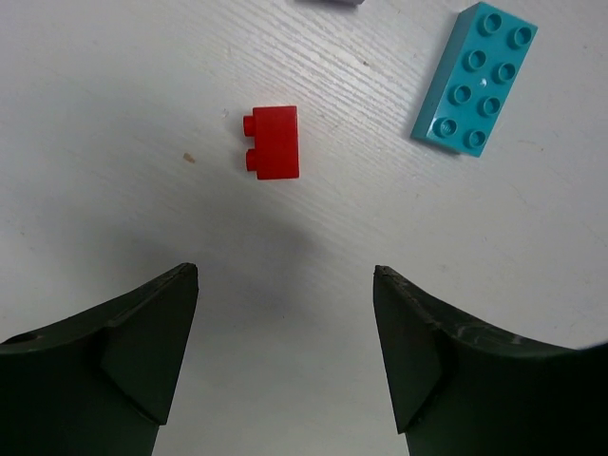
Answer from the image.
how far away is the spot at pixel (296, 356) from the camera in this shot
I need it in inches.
Around 9.1 in.

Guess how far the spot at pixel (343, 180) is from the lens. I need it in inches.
Around 8.0 in.

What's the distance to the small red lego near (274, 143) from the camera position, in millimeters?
Around 165 mm.

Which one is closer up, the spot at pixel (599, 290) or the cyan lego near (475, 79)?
The cyan lego near (475, 79).

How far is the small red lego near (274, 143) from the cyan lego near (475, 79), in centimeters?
Around 10.1 cm.

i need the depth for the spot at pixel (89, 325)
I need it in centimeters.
Around 8.5 cm.

